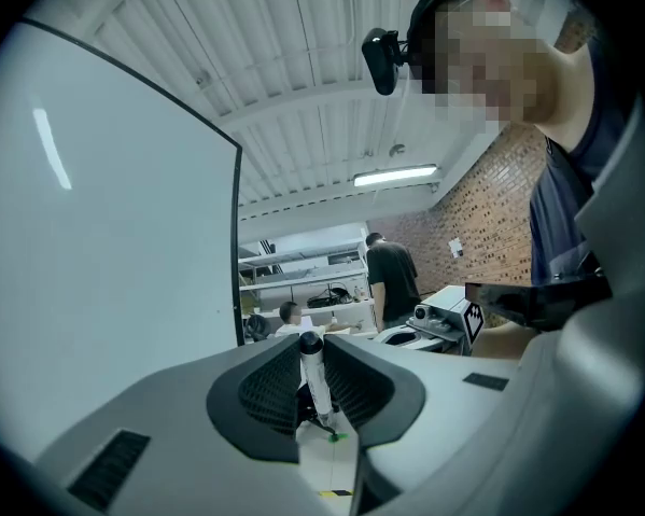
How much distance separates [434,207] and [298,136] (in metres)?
2.87

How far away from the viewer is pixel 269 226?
3.26 m

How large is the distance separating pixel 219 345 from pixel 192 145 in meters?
0.44

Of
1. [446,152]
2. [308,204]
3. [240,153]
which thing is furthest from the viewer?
[308,204]

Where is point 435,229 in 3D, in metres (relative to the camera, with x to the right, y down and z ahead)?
(2.323, -0.553, 2.986)

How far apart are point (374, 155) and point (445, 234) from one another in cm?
199.8

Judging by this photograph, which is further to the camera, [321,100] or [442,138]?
[442,138]

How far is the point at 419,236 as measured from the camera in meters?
3.63

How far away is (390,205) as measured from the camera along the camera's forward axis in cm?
306.1

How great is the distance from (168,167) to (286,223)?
310.2 cm

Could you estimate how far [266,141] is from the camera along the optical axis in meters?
1.57

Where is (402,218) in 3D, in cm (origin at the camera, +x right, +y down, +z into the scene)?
(224.8, -110.3, 430.0)

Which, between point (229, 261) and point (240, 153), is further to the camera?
point (240, 153)

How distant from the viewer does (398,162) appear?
7.317ft

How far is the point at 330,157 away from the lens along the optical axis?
202.1cm

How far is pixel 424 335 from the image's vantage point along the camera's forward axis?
20.5 cm

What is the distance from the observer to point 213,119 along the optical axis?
1095 mm

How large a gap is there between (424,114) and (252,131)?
6.642 feet

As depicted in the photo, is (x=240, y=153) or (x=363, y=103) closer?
(x=240, y=153)

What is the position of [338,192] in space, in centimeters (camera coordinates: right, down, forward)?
(28.3, -111.6, 265.3)

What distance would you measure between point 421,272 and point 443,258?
0.90 metres

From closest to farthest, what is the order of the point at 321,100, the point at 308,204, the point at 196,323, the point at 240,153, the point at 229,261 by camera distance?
the point at 196,323 → the point at 229,261 → the point at 240,153 → the point at 321,100 → the point at 308,204

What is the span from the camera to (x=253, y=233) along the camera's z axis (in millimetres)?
3289
